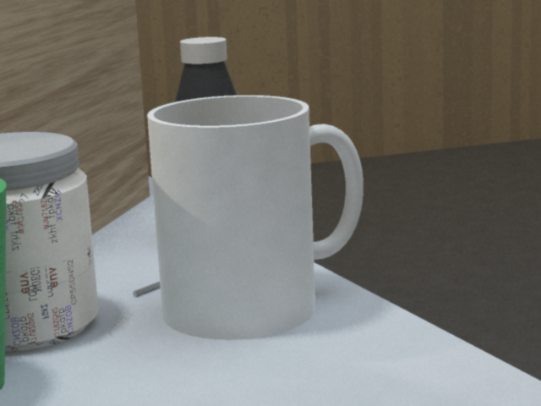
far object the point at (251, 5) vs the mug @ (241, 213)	the point at (251, 5)
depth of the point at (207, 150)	55 centimeters
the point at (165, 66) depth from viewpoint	432 centimeters
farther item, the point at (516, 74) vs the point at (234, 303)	the point at (516, 74)
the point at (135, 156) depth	83 centimeters
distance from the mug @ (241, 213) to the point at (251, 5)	386 centimeters
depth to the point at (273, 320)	58 centimeters
